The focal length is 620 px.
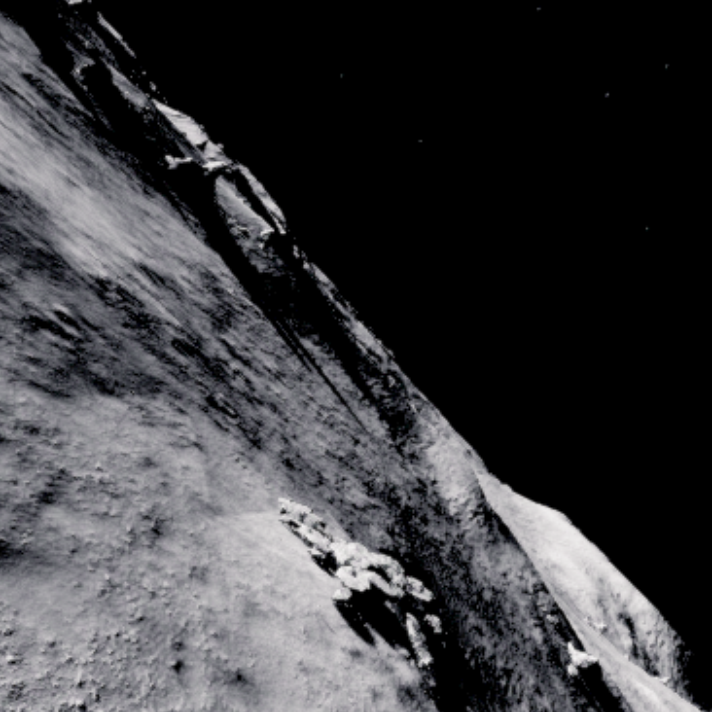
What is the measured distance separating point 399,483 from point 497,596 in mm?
13486

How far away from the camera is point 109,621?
830 cm

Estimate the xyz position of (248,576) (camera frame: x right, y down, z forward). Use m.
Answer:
(-2.05, 4.14, 12.21)

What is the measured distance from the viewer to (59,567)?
27.1 feet

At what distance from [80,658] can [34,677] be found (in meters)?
0.74

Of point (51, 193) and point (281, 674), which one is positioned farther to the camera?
point (51, 193)

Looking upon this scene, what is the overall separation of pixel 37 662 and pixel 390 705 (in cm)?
768

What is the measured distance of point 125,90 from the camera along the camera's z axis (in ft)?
189

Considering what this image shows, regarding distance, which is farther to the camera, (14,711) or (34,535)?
(34,535)

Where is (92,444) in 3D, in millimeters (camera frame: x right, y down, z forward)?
(-4587, 1501, 11074)

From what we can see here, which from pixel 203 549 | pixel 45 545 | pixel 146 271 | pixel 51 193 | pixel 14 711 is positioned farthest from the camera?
pixel 146 271

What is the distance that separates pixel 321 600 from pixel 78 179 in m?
25.6

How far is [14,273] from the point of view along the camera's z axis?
43.5 feet

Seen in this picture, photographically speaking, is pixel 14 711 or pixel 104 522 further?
pixel 104 522

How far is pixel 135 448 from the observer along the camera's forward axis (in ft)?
40.5

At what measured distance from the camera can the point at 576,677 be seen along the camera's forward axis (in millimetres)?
57043

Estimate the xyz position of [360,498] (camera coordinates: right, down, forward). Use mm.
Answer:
(284, 8074, 36458)

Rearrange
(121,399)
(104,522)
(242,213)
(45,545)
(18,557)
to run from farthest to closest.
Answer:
(242,213)
(121,399)
(104,522)
(45,545)
(18,557)

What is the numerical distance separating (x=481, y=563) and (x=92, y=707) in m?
54.4

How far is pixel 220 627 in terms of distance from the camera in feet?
33.8

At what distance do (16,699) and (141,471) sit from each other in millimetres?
5619

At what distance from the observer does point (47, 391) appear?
36.4 ft

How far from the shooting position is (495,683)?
38.6 metres
